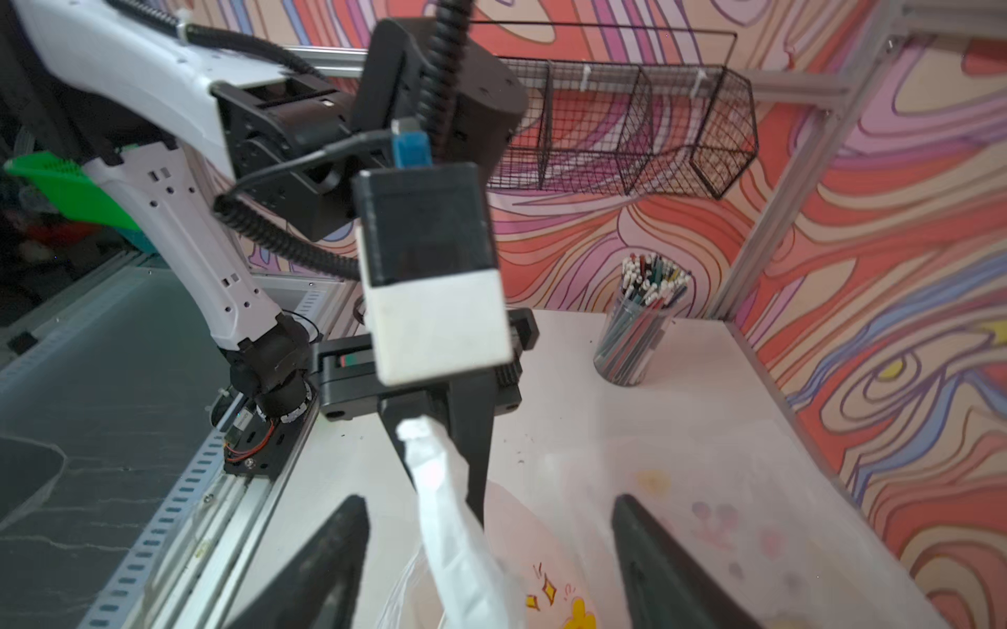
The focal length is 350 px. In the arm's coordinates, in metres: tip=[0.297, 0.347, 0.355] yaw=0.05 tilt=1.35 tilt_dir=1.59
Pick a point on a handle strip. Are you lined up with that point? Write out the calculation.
Handle strip: pixel (446, 518)
Going straight down, the gripper lands: below the picture
Gap right in the picture ≈ -0.011 m
Gap up in the picture ≈ -0.007 m (measured parallel to the ground, though from here the point appears above the landing spot)
Picture right, in the arm's axes = (cos(yaw), sin(yaw)) = (cos(0.05), sin(0.05)) = (0.999, 0.050)
Picture up, in the arm's axes = (-sin(yaw), cos(yaw)) = (-0.050, 0.999)
Move = gap right · picture right + gap up · picture up = -0.011 · (0.999, 0.050) + (-0.007) · (-0.050, 0.999) = (-0.011, -0.008) m
New position = tip + move = (0.297, 0.347) + (-0.011, -0.008) = (0.286, 0.339) m
Length of the move = √((-0.011)² + (-0.008)²) = 0.014 m
Lined up (within 0.02 m)? 0.014 < 0.02, so yes
